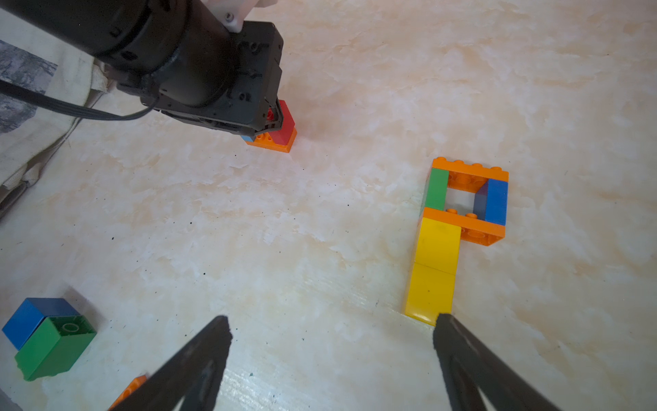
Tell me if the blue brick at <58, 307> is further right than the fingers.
Nope.

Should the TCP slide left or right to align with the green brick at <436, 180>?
Right.

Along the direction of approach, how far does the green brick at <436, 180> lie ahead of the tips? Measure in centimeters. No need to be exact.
14cm.

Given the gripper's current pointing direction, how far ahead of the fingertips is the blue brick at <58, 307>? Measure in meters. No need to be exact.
0.11m.

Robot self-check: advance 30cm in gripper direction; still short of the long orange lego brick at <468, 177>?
Nope.

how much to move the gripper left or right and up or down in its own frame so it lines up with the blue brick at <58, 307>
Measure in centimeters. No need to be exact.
Left 30cm; down 13cm.

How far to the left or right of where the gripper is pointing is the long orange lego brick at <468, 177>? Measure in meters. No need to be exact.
Right 0.13m.

